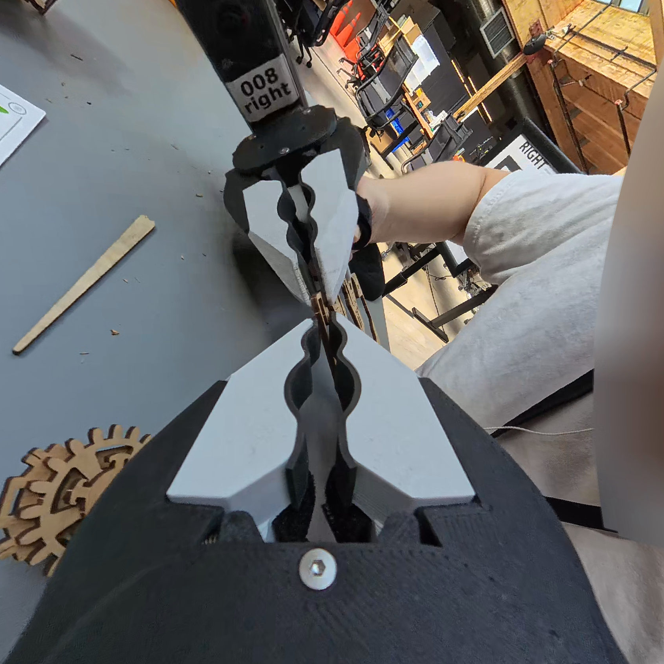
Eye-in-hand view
1. So how far away from us is the spot at pixel x=67, y=281 in this picture, in cm?
approximately 14.0 cm
2. Please report the distance between the lens and the spot at pixel x=240, y=33. Use cm.
approximately 17.8 cm
3. What distance is the spot at pixel x=504, y=317 from the camera at, in cm?
approximately 32.0 cm
